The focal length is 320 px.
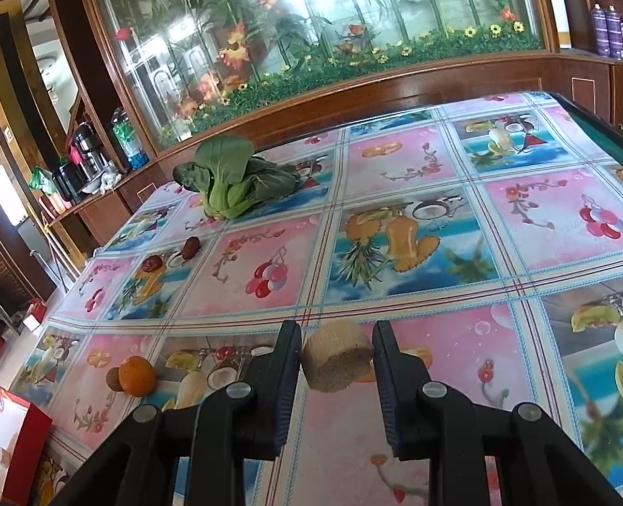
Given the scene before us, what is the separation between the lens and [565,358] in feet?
0.40

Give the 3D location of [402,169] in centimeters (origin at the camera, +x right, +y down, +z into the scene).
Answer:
(10.0, -9.3, 33.8)

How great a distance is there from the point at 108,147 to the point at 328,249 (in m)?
1.54

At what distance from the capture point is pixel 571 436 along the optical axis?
0.09 metres

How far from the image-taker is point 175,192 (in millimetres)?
576

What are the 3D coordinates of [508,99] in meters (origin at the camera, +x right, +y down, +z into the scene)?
(0.278, -0.221, 0.354)

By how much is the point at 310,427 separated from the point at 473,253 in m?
0.16

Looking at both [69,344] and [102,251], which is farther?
[102,251]

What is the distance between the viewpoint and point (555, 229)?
18.9cm

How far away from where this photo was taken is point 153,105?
122.6 cm

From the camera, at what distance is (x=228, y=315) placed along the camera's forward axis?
9.84 inches

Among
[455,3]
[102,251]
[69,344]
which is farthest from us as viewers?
[455,3]

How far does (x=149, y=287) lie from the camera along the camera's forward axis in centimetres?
33.6

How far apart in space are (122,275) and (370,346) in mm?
403

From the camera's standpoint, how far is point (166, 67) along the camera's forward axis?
3.636ft

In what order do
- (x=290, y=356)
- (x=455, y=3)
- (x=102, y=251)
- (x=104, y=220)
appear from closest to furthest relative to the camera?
(x=290, y=356) < (x=102, y=251) < (x=455, y=3) < (x=104, y=220)

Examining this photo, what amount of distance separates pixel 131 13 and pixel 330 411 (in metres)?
1.61

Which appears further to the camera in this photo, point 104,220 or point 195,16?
point 104,220

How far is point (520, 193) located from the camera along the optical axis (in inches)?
9.25

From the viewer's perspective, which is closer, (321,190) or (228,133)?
(321,190)

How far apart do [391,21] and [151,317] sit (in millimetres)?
1187

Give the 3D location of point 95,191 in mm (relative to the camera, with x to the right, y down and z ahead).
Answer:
(-1074, -294, 1295)

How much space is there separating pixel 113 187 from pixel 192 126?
469 mm
